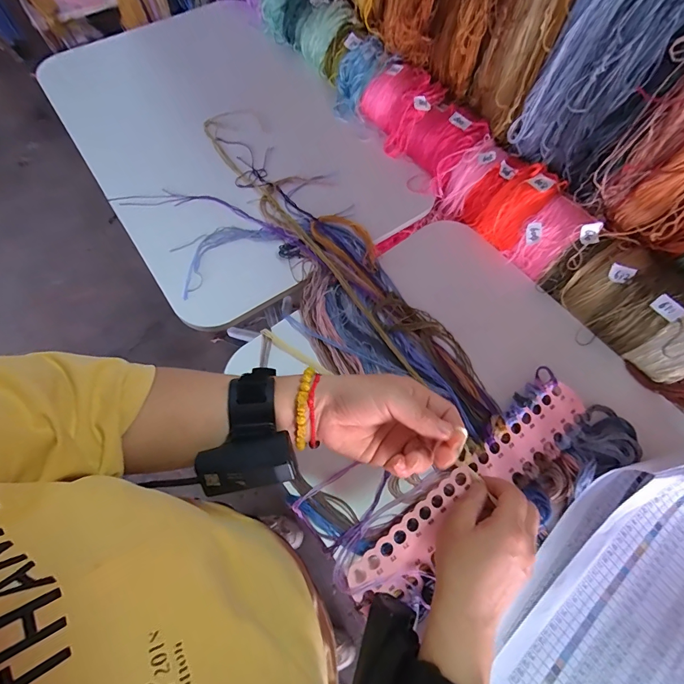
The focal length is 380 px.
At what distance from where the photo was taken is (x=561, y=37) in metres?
0.37

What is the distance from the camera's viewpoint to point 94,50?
1.962 feet

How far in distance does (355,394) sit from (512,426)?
191mm

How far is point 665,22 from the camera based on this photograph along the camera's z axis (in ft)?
1.01

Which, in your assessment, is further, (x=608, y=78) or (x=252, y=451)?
(x=608, y=78)

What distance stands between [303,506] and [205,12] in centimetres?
79.9

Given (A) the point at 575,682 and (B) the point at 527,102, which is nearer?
(A) the point at 575,682

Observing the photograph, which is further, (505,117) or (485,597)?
(505,117)

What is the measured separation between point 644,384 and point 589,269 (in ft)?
0.46

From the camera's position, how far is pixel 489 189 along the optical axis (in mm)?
463

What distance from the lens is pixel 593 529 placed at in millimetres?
357

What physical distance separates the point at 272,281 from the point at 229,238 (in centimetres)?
8.6

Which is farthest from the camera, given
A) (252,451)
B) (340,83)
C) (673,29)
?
(340,83)

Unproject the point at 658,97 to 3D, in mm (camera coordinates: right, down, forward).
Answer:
(276, -213, 331)

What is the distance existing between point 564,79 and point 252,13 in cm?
54.1

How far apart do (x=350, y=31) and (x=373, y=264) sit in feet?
1.16

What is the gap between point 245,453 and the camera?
10.81 inches

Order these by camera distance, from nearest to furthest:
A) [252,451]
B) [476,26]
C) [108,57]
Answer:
[252,451]
[476,26]
[108,57]

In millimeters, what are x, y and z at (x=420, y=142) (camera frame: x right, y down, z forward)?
(104, -263, 501)

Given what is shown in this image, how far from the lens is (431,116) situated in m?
0.49

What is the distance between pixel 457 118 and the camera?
18.72 inches

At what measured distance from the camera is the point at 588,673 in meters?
0.32

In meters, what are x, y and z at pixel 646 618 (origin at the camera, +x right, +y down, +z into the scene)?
(0.271, 0.246, 0.338)
